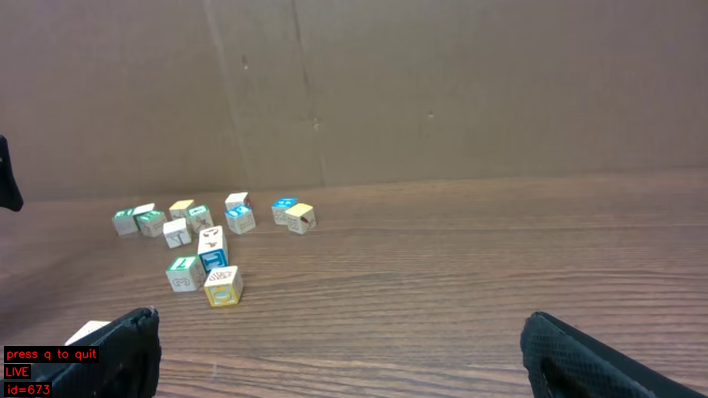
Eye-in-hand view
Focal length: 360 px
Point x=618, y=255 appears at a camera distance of 38cm.
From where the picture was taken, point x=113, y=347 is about 7cm away.
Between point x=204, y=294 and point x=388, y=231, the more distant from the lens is point x=388, y=231.
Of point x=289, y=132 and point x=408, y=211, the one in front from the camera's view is point x=408, y=211.
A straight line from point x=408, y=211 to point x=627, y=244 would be 26cm long.
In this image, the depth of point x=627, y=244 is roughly 40cm.
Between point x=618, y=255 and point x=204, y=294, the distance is 46cm.
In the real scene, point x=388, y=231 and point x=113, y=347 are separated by 43cm, point to point.
